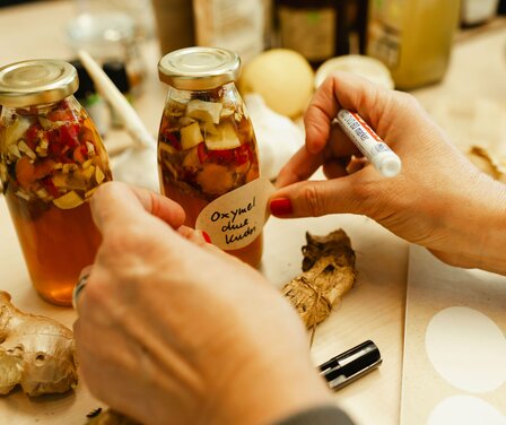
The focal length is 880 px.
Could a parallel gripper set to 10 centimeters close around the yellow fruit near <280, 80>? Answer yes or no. yes
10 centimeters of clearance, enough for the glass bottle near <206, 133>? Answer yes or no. yes
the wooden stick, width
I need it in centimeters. Close to 1.1 centimeters.
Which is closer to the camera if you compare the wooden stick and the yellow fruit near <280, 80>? Closer: the wooden stick
